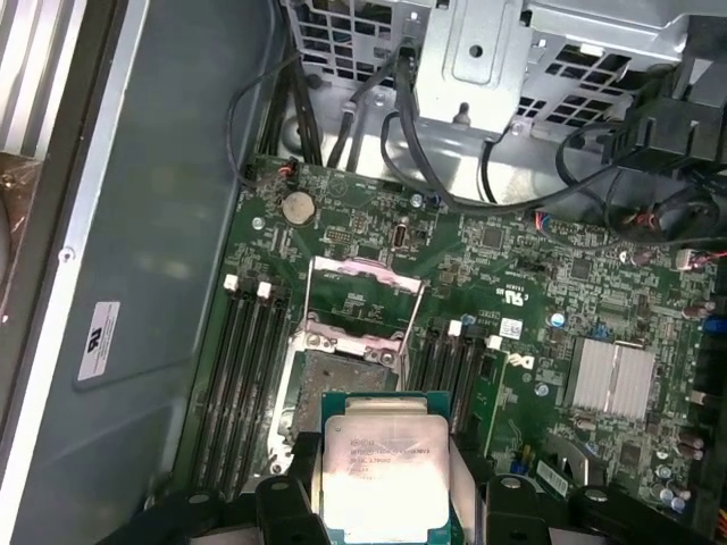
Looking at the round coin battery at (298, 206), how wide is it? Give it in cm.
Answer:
2.2 centimeters.
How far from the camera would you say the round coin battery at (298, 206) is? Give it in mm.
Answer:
280 millimeters.
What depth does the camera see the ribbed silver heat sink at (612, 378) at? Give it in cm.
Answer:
26.8 centimeters.
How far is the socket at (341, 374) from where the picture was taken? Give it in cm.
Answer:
27.5 centimeters.
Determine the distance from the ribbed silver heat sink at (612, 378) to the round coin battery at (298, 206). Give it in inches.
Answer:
8.5 inches.
